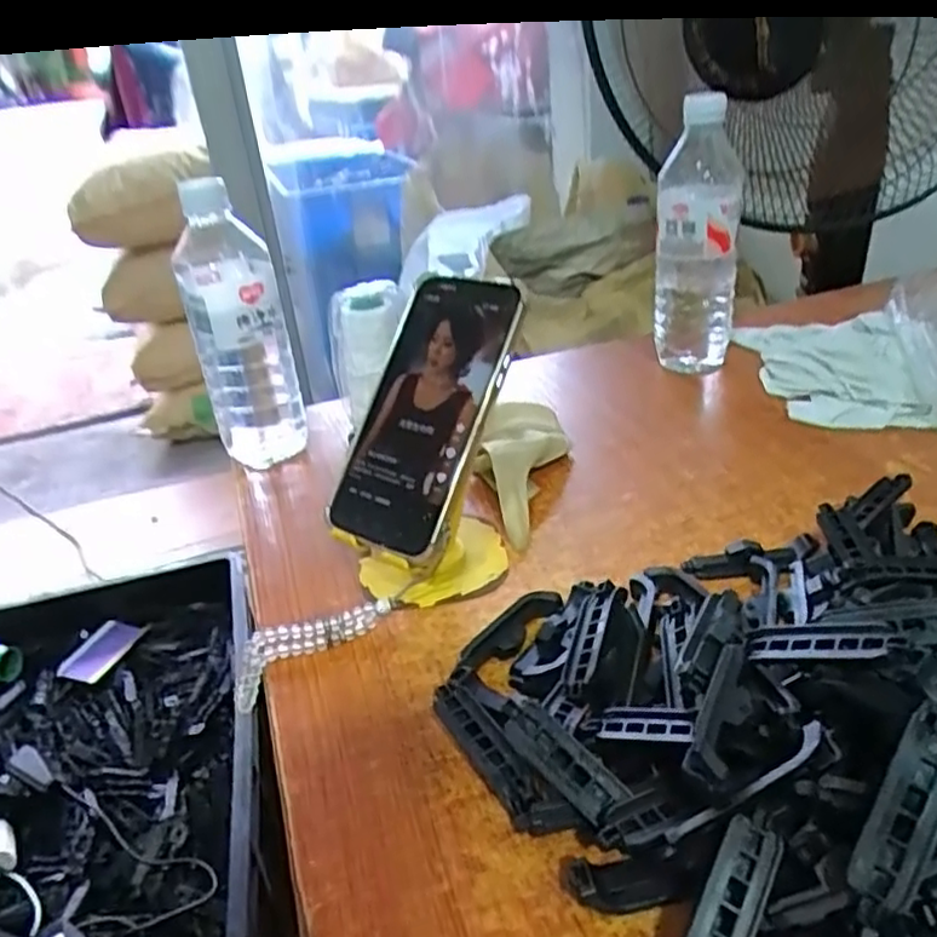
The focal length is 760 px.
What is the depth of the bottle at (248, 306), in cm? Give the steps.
Opposite edges: (198, 178), (275, 465)
Actual span parallel to the image plane ≈ 22.4 cm
Span in pixels = √((275 - 198)² + (465 - 178)²) = 297 px
Depth = focal length × actual span / span in pixels = 760 × 22.4 / 297 = 57.3 cm
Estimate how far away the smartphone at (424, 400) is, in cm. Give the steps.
Opposite edges: (483, 280), (376, 548)
Actual span parallel to the image plane ≈ 16.7 cm
Span in pixels = √((483 - 376)² + (548 - 280)²) = 289 px
Depth = focal length × actual span / span in pixels = 760 × 16.7 / 289 = 43.9 cm
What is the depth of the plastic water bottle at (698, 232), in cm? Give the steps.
Opposite edges: (703, 91), (696, 374)
Actual span parallel to the image plane ≈ 24.8 cm
Span in pixels = √((703 - 696)² + (374 - 91)²) = 283 px
Depth = focal length × actual span / span in pixels = 760 × 24.8 / 283 = 66.6 cm
